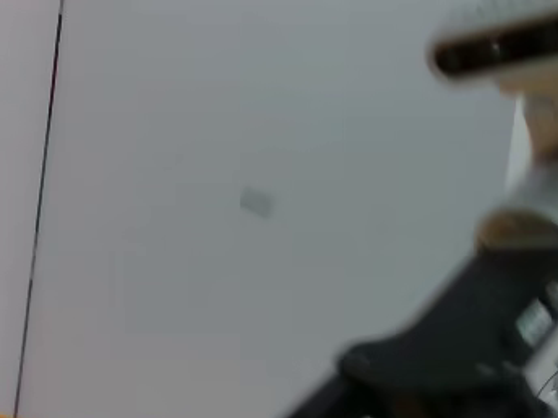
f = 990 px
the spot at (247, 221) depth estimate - 84.3 centimetres.
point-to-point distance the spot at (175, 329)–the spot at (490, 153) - 30.3 centimetres.
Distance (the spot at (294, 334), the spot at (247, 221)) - 10.4 centimetres.
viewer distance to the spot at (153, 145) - 86.1 centimetres.
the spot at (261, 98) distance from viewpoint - 84.4 centimetres.
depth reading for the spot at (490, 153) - 81.3 centimetres.
